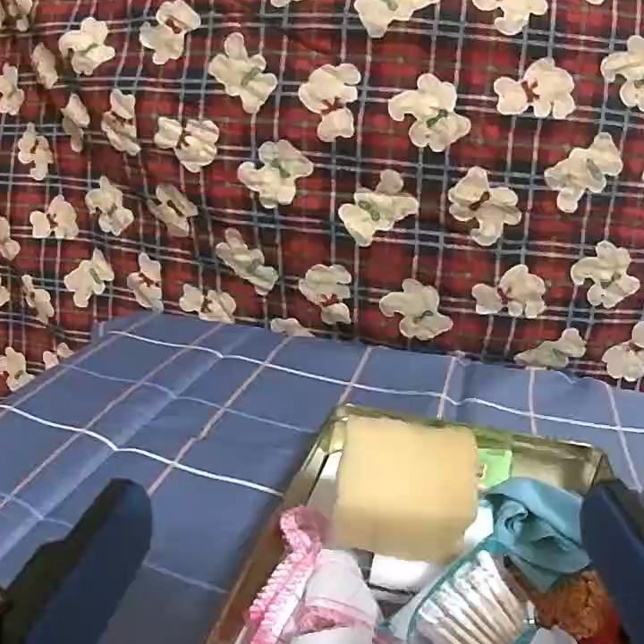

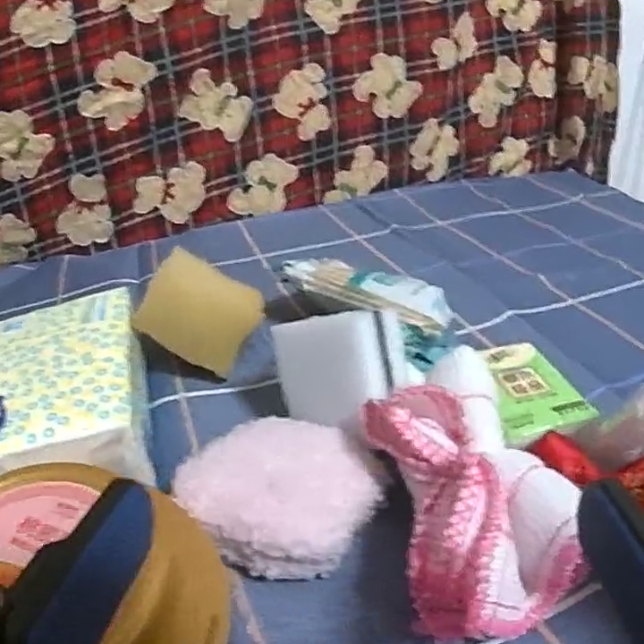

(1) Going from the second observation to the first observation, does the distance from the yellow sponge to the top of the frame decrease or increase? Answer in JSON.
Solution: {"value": "increase"}
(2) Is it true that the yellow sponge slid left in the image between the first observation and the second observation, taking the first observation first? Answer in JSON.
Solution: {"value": "yes"}
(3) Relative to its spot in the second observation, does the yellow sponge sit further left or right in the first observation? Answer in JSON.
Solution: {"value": "right"}
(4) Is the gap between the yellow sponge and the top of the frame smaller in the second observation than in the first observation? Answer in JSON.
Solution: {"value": "yes"}
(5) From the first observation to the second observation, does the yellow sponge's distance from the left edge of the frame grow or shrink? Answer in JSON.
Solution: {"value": "shrink"}
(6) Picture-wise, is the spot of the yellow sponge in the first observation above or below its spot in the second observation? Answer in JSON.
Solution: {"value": "below"}
